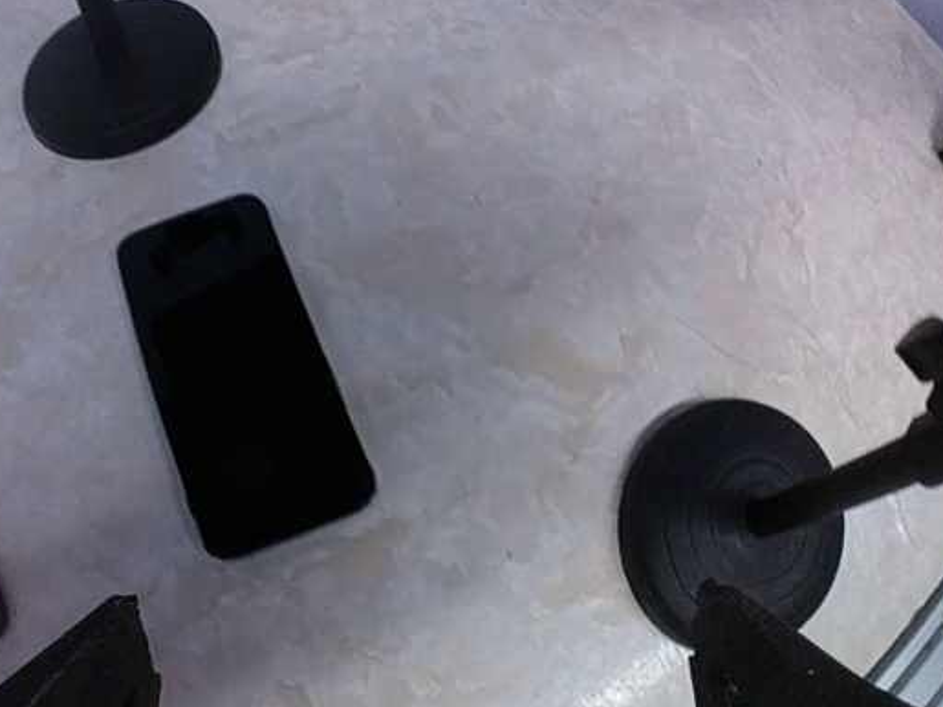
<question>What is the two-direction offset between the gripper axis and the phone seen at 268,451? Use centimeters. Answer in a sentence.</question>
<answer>Go 5.5 cm to the left and 6.3 cm down.</answer>
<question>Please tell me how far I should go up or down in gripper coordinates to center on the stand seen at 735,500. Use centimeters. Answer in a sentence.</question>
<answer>The up/down offset of the stand seen at 735,500 from the tool axis, in the tool frame, is 8.4 cm down.</answer>
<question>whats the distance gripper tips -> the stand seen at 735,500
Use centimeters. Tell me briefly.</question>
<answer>19.2 cm away.</answer>
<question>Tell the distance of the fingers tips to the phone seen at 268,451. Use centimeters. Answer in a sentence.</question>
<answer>That's about 15.2 cm.</answer>
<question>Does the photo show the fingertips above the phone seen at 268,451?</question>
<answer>No.</answer>
